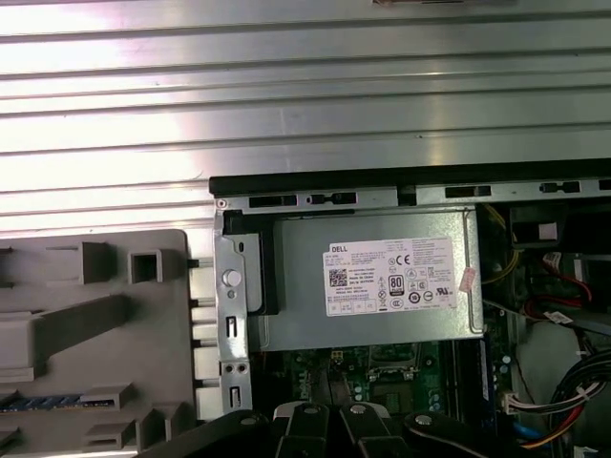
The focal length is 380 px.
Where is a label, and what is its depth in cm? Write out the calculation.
Position in the image: (404, 274)
Edge pixels: (325, 280), (454, 272)
Span in the image = sqrt((454 - 325)**2 + (280 - 272)**2) = 129 px
True span ~ 7.7 cm
Depth = focal length * true span / span in the image = 380 * 7.7 / 129 = 22.7 cm
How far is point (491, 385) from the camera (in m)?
0.33
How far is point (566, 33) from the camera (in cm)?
39.6
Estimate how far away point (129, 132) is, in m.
0.38
